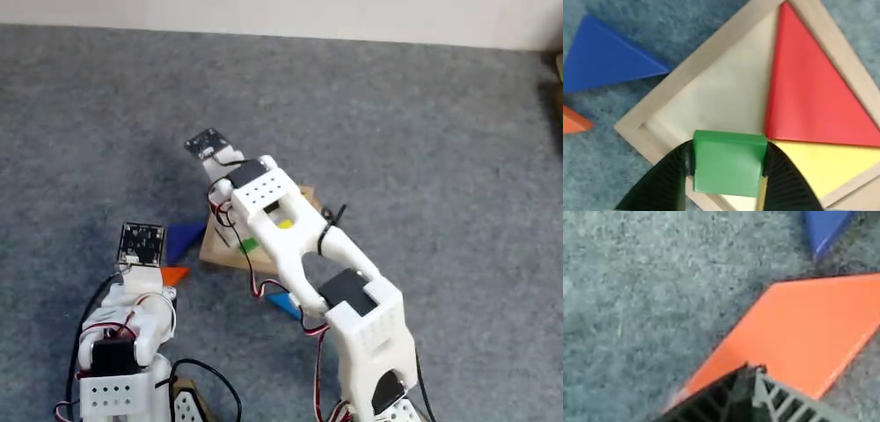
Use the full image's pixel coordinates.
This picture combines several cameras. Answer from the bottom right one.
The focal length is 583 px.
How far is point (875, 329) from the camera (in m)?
0.131
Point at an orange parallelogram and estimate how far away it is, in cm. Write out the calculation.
Location: (818, 326)
Opposite edges: (756, 301), (841, 374)
Span in pixels = sqrt((841 - 756)^2 + (374 - 301)^2) = 112 px
Physical span ≈ 2.5 cm
Depth = focal length * physical span / span in pixels = 583 * 2.5 / 112 = 13.0 cm
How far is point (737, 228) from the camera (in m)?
0.147
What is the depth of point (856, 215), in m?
0.144
